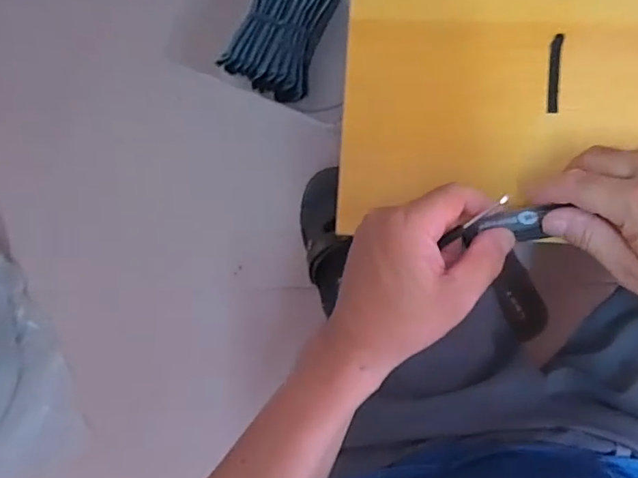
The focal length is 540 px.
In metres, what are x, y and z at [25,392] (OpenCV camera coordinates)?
(-0.453, 0.245, 1.018)

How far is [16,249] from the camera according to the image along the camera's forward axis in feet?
3.435

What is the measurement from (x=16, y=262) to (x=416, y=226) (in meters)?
0.917

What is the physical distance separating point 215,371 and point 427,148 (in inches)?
32.57

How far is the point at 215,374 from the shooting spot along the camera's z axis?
110.4cm

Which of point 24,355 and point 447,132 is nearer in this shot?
point 447,132

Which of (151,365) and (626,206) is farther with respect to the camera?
(151,365)

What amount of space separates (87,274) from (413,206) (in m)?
0.810

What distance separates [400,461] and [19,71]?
3.110ft

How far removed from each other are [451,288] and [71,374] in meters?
0.878

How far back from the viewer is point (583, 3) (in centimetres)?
36.9

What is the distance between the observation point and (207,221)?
1083 millimetres

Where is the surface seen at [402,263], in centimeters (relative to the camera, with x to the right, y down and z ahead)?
(5.0, 1.4, 30.7)

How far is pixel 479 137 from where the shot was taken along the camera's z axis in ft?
1.249

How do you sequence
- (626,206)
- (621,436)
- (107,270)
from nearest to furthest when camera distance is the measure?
1. (626,206)
2. (621,436)
3. (107,270)

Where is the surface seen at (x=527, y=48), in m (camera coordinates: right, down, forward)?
(0.157, -0.144, 0.378)

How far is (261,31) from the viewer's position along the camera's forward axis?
88.8 centimetres

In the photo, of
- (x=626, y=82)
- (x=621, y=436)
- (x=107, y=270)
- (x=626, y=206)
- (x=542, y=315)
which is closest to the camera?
(x=626, y=206)

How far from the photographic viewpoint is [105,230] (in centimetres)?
101.5

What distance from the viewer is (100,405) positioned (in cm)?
104.1

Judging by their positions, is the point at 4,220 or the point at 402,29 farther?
the point at 4,220

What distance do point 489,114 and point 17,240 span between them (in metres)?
0.905

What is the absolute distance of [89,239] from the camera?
1.003 metres
